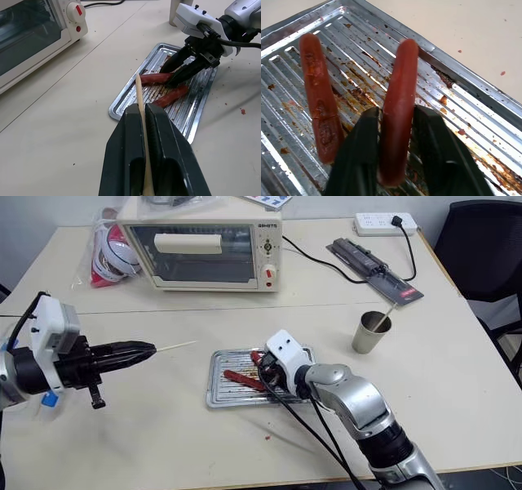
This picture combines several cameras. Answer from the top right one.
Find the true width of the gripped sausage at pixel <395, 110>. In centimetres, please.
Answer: 1.8
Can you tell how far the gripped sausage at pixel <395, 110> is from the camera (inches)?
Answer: 3.7
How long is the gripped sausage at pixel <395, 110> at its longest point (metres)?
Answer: 0.092
